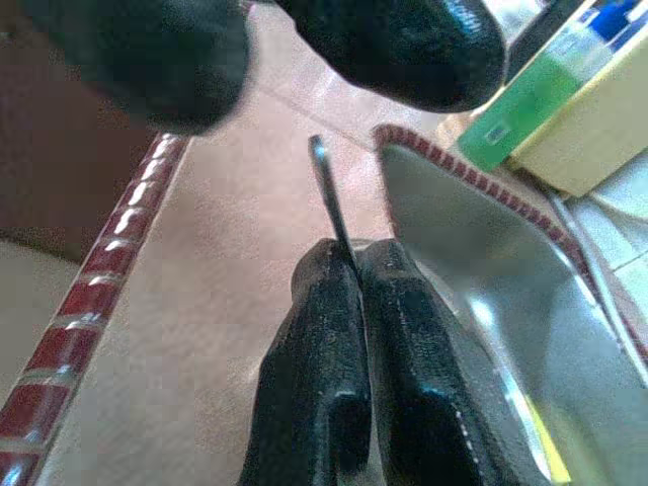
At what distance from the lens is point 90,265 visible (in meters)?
0.157

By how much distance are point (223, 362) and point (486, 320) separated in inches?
18.59

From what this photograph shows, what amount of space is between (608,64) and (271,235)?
0.411m

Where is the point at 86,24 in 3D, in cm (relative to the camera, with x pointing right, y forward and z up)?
(-2.7, 4.7, 2.4)

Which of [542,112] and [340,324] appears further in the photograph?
[542,112]

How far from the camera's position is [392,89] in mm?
87

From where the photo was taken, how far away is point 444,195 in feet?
1.557

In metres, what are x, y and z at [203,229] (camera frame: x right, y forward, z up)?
(-0.056, 0.191, 0.003)

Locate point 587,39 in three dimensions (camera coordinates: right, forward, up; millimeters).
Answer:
(276, 421, 204)

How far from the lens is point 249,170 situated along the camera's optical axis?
240 millimetres

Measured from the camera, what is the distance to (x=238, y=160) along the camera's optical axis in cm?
24.0

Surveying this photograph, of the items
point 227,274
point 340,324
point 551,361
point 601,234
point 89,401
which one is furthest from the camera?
point 601,234

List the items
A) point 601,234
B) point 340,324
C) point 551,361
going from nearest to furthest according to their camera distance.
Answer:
1. point 340,324
2. point 551,361
3. point 601,234

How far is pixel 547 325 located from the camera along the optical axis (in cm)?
49.8

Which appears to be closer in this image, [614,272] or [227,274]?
[227,274]

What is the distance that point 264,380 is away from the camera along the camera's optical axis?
2.43 inches

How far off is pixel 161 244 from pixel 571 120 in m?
0.495

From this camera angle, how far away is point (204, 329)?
0.158 m

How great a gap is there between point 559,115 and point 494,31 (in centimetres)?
46.3

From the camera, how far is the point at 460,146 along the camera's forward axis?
49.8 cm

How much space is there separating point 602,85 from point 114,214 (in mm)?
476

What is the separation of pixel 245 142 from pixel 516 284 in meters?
0.429

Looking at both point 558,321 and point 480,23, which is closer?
point 480,23
